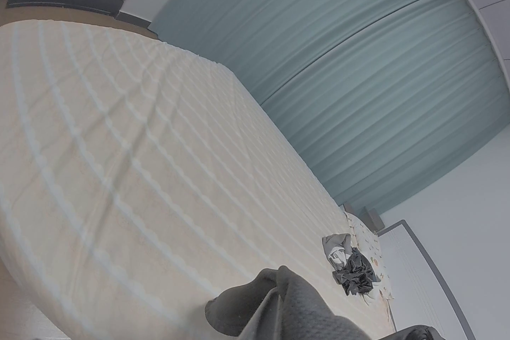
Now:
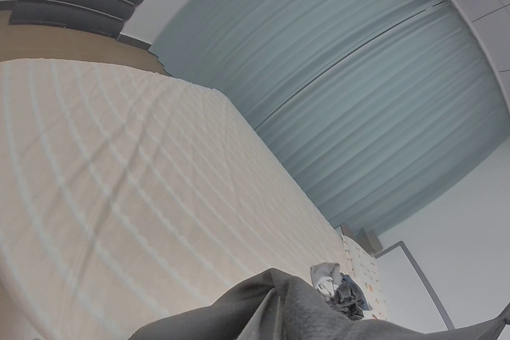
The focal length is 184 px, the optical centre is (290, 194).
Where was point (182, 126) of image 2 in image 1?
[195, 93]
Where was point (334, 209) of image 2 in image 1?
[339, 186]
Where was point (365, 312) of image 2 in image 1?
[374, 284]
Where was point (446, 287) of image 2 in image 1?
[448, 264]
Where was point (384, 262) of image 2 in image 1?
[387, 239]
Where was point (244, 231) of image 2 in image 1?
[262, 197]
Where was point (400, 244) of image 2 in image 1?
[402, 223]
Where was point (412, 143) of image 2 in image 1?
[416, 124]
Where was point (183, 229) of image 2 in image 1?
[205, 189]
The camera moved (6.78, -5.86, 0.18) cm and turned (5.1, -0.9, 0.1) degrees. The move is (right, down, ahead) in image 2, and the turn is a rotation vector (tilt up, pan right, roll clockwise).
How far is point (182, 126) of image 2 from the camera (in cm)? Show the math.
Same point in image 1: (195, 93)
Lens distortion: too large to triangulate
Depth by eye: about 61.0 cm
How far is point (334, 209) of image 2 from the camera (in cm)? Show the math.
Same point in image 1: (339, 186)
Lens distortion: small
Corrected for the turn = (339, 186) rotated by (-5.1, 0.9, -0.1) degrees = (342, 202)
Disparity in x = 342 - 334 = 8 px, too small to triangulate
Depth by eye: about 188.7 cm
